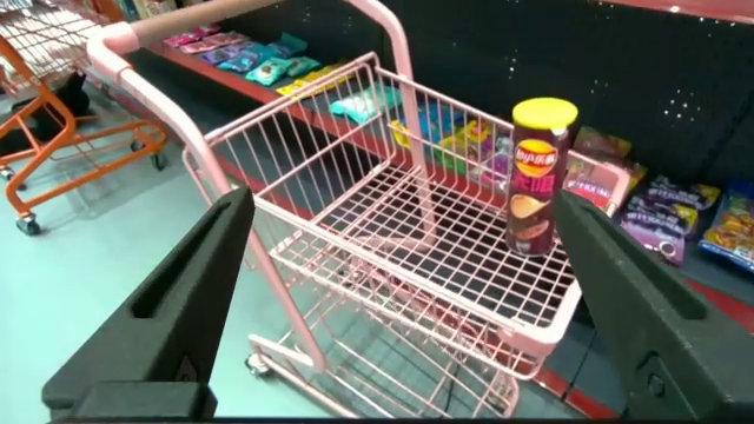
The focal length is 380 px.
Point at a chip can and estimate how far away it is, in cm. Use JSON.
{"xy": [536, 177], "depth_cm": 45.5}
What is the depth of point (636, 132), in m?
0.824
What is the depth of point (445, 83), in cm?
104.7
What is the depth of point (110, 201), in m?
1.540
